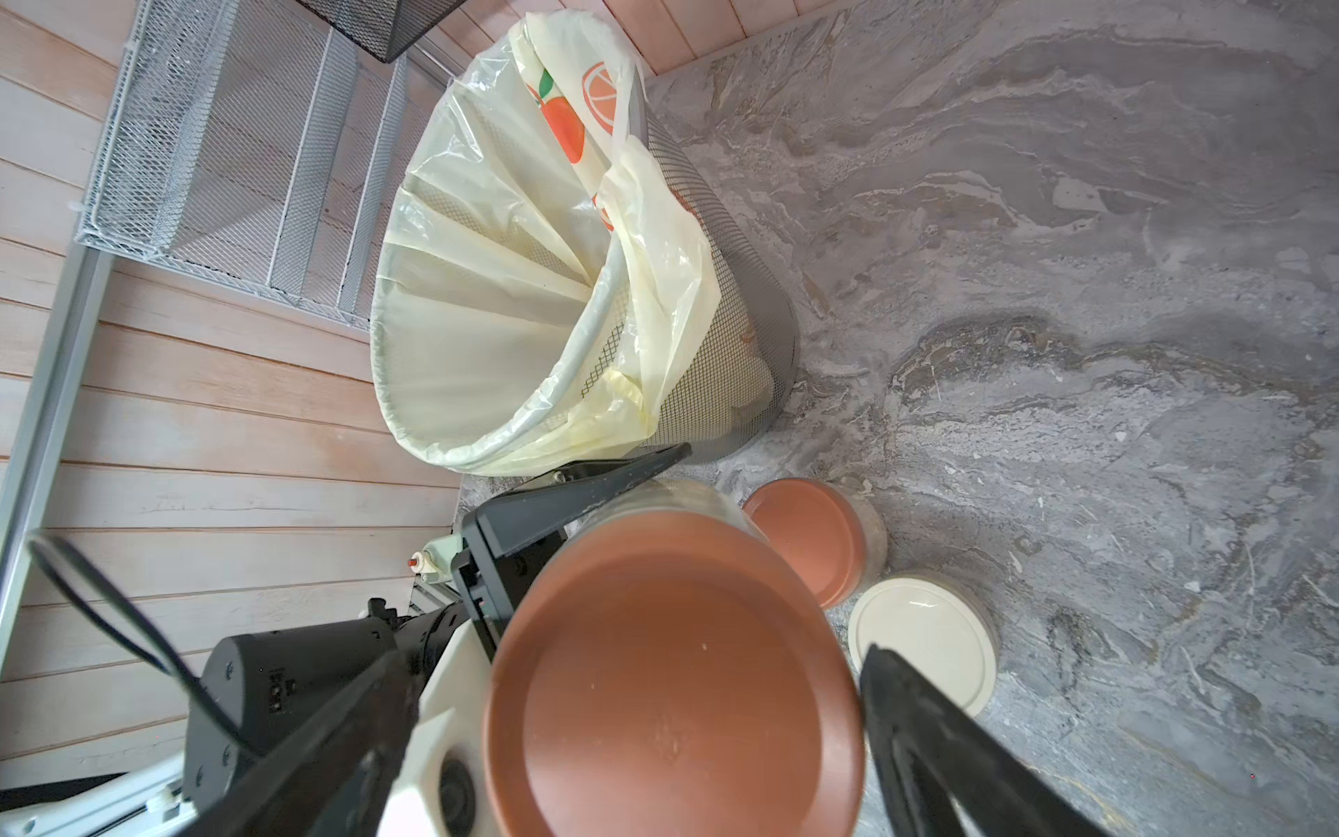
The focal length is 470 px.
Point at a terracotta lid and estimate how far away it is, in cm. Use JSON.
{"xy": [671, 716], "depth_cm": 9.1}
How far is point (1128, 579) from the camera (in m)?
0.290
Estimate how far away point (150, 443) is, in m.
0.529
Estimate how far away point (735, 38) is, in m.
0.572
